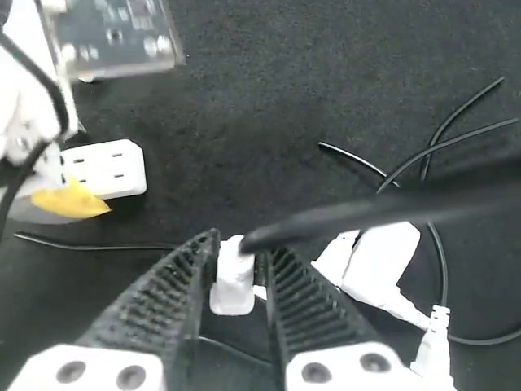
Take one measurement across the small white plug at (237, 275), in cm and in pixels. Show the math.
Physical span ≈ 1.2 cm
Edge pixels: (216, 273), (253, 277)
Span in the image = √((253 − 216)² + (277 − 273)²) = 37 px
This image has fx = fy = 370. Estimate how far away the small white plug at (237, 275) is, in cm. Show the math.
Depth = focal length × physical span ÷ span in the image = 370 × 1.2 ÷ 37 = 12.0 cm
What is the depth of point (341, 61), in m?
0.25
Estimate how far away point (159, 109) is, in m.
0.24
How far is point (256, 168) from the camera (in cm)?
23.3
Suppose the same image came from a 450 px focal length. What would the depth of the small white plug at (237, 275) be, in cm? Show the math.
Depth = focal length × physical span ÷ span in the image = 450 × 1.2 ÷ 37 = 14.6 cm
